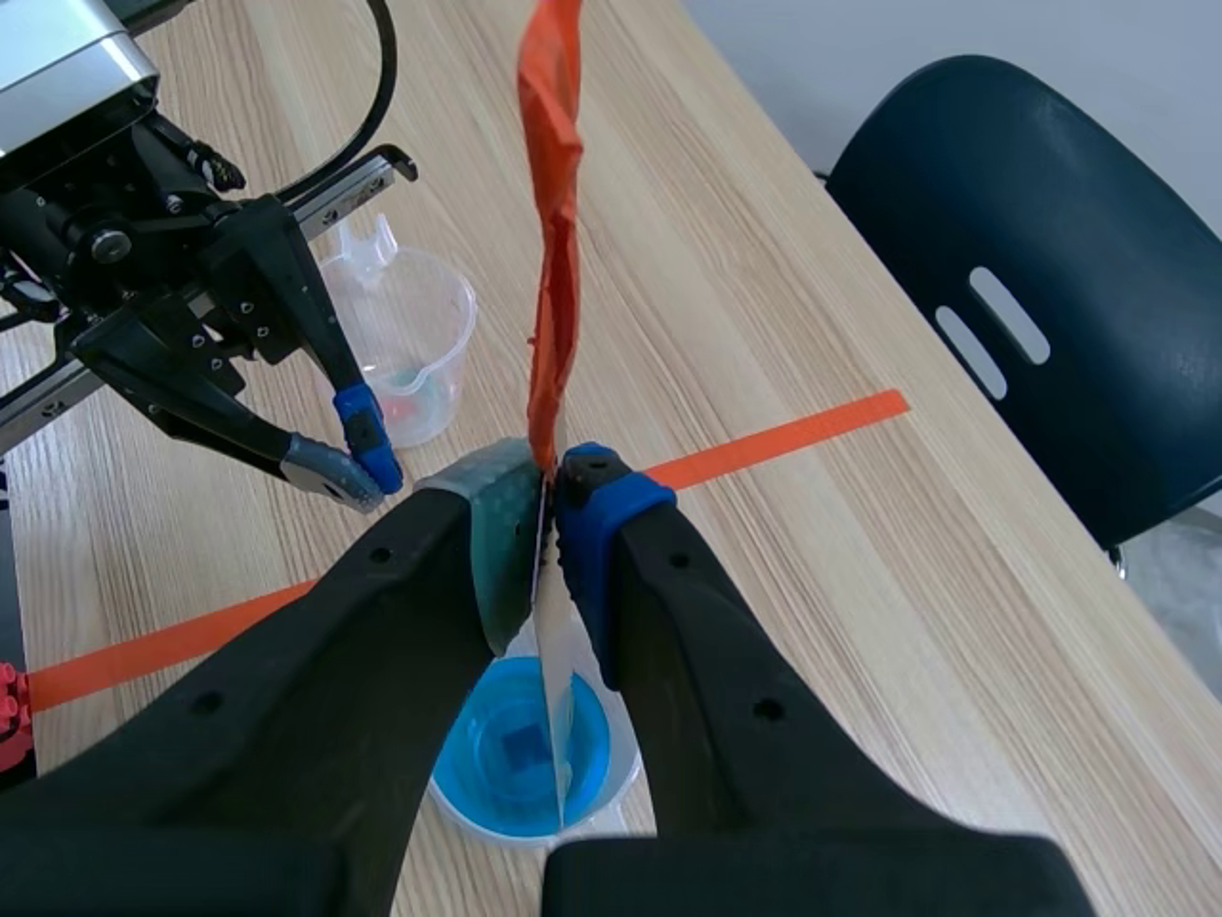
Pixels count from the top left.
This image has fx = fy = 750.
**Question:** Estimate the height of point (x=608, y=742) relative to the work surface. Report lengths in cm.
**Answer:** ~2.1 centimeters

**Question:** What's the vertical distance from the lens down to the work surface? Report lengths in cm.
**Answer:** ~39.9 centimeters

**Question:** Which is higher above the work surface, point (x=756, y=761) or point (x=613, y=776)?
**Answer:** point (x=756, y=761)

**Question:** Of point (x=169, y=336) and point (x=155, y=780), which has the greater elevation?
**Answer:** point (x=155, y=780)

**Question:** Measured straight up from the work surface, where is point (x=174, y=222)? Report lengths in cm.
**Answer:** ~21.4 centimeters

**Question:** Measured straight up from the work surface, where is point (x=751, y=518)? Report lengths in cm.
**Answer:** ~0.0 centimeters

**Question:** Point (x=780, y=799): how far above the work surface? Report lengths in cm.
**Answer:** ~34.0 centimeters

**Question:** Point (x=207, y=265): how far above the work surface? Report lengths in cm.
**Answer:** ~20.9 centimeters

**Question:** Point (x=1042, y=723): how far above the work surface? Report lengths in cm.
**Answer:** ~0.0 centimeters

